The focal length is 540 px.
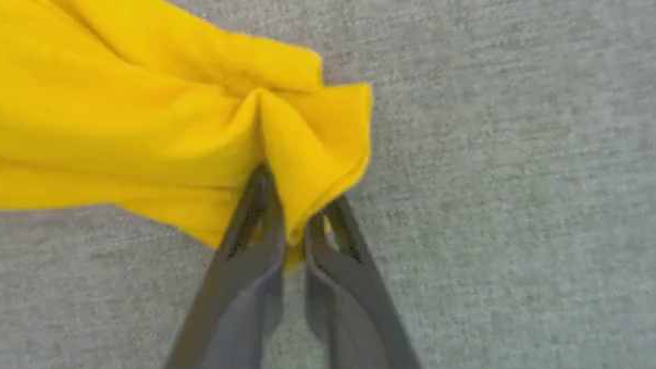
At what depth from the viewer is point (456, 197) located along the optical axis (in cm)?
9.8

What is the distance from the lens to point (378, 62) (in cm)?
9.2

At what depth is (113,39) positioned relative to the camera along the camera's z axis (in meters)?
0.085

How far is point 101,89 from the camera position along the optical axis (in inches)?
3.39

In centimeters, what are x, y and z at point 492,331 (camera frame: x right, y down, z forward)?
(2.9, 2.6, 10.3)

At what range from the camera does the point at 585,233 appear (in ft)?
0.323

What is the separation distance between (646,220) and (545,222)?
0.65 inches

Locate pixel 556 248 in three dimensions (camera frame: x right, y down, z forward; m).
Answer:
(0.039, 0.011, 0.099)

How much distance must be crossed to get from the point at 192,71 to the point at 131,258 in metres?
0.037

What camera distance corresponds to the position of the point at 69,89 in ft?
0.281

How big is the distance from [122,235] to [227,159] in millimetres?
26

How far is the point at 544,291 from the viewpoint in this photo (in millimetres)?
101

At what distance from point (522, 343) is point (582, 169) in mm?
33

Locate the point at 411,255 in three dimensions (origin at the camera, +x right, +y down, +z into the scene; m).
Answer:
(0.015, 0.012, 0.101)

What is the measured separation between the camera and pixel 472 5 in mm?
90

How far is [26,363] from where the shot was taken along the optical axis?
0.105 meters

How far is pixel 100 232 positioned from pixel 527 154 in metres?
0.077

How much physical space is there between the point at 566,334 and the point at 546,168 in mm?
30
